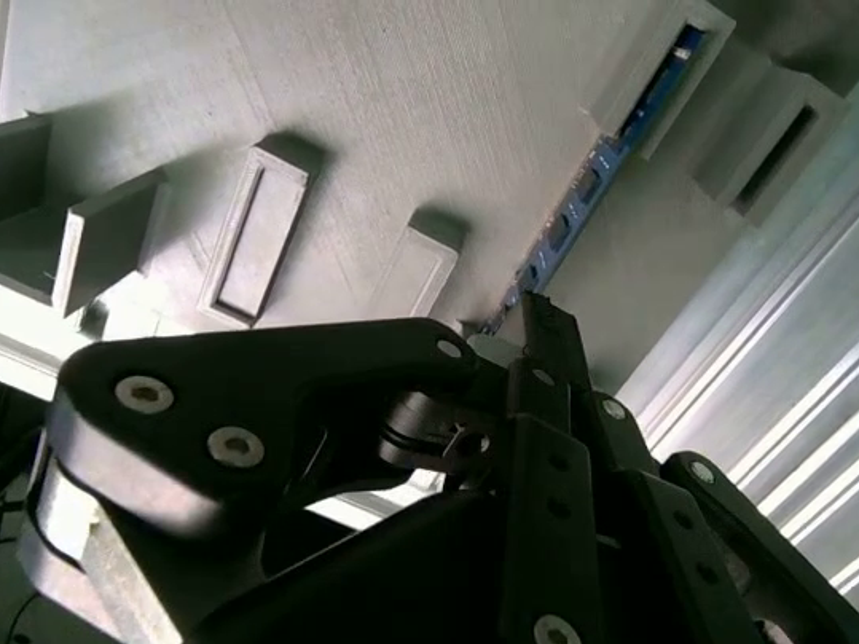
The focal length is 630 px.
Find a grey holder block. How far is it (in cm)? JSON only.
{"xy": [282, 166], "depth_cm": 17.3}
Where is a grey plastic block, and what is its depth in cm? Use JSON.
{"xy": [13, 144], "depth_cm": 17.1}
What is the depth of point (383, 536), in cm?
7.9
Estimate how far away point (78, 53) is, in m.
0.170
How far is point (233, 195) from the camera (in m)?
0.189
